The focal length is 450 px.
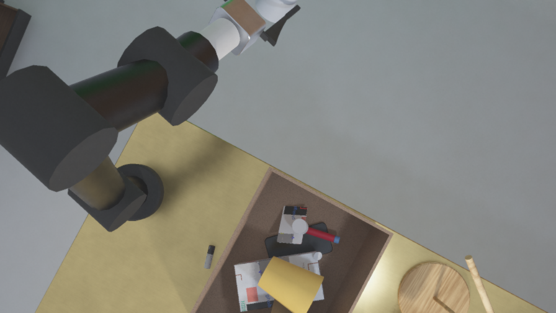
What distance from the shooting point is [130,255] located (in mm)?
1002

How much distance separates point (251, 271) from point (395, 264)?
0.32 metres

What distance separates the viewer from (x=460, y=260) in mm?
1732

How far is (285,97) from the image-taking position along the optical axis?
69.88 inches

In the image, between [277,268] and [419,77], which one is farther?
[419,77]

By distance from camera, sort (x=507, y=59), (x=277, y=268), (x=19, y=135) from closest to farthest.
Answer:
1. (x=19, y=135)
2. (x=277, y=268)
3. (x=507, y=59)

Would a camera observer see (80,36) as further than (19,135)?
Yes

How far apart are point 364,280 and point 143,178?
0.51 metres

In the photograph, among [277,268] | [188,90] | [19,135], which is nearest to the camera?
[19,135]

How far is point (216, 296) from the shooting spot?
0.99 m

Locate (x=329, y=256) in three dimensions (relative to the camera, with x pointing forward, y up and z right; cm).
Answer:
(98.9, -22.1, 11.4)

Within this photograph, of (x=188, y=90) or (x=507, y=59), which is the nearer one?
(x=188, y=90)

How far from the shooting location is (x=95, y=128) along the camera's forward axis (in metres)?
0.47

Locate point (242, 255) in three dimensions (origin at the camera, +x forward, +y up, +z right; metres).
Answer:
(0.994, -0.219, -0.079)

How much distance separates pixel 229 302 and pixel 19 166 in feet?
4.11

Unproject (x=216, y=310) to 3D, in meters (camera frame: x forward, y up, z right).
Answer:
(0.990, -0.340, -0.135)

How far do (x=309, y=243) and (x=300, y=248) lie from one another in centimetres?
2.3

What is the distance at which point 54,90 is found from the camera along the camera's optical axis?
47.3 centimetres

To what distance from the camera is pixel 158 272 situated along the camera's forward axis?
39.34 inches

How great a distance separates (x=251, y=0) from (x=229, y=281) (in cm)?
120.6

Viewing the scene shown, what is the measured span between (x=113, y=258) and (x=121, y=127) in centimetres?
55.8

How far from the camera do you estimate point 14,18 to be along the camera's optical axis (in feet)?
5.67

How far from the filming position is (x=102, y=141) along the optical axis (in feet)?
1.63
